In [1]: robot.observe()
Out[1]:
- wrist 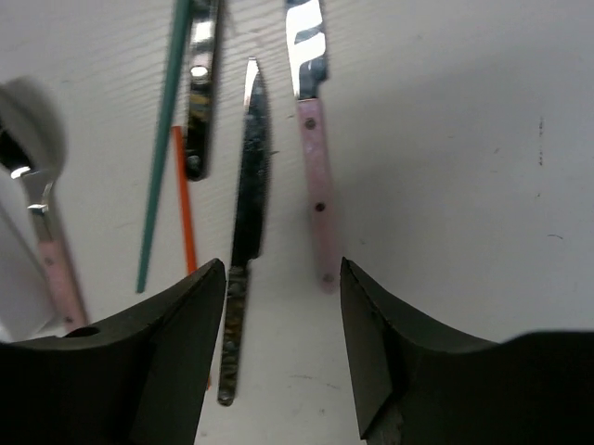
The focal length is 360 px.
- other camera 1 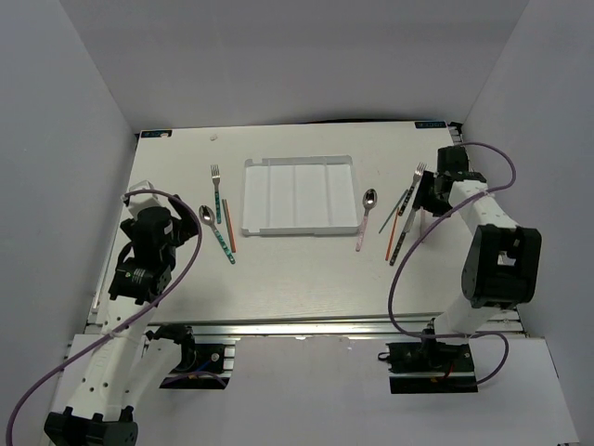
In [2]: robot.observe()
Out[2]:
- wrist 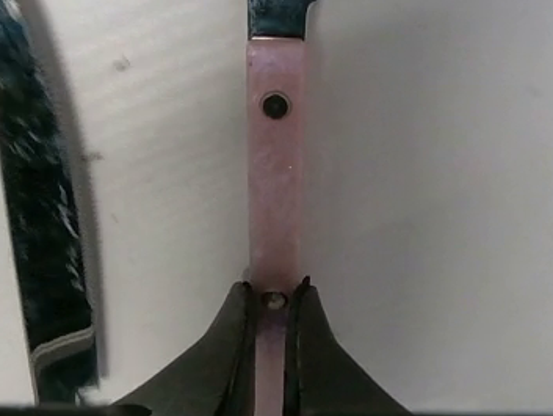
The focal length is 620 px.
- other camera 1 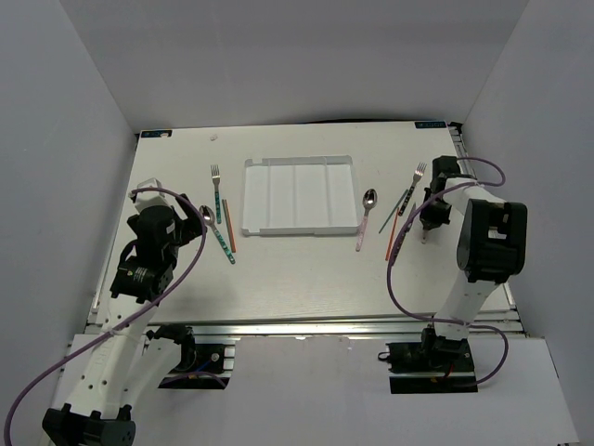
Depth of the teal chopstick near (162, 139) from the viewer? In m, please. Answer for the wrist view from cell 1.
0.202 m.
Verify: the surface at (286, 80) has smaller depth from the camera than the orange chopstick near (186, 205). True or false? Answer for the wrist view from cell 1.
True.
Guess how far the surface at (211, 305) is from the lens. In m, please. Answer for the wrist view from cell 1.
0.126 m.
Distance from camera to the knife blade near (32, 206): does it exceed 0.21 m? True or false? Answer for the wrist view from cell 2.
False.
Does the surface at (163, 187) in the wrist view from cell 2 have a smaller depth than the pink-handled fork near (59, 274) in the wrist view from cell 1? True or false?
True.
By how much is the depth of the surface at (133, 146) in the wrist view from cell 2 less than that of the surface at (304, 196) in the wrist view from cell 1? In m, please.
0.077 m.
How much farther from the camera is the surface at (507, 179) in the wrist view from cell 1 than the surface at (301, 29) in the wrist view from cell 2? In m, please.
0.081 m.
